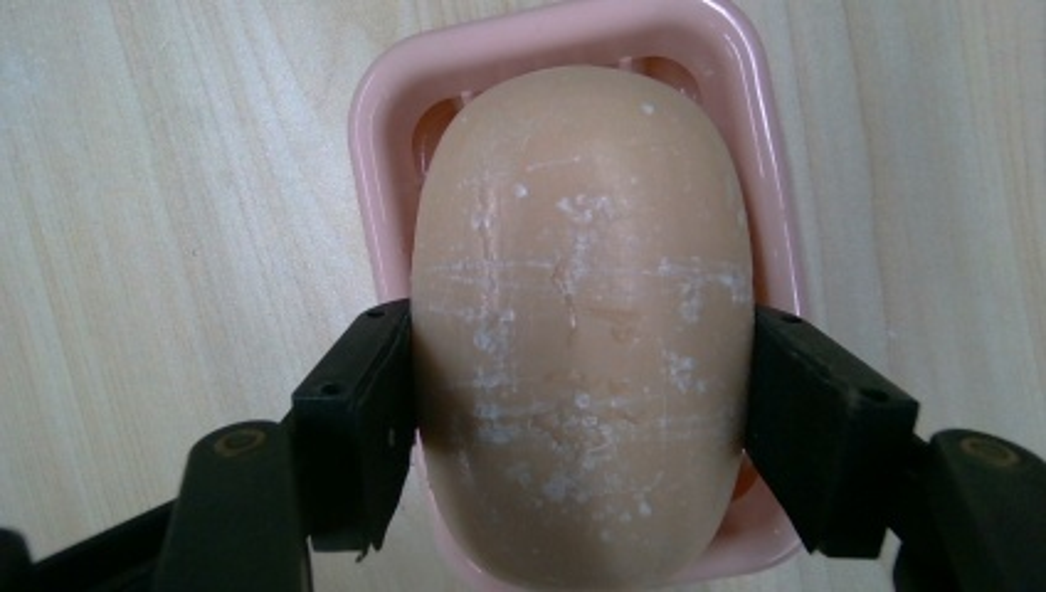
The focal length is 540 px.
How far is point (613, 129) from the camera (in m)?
0.077
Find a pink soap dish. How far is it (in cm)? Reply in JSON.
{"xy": [684, 43], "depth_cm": 10.6}
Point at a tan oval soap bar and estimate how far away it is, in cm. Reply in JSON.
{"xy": [583, 277], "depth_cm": 7.4}
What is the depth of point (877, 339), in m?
0.138
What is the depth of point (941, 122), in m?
0.132
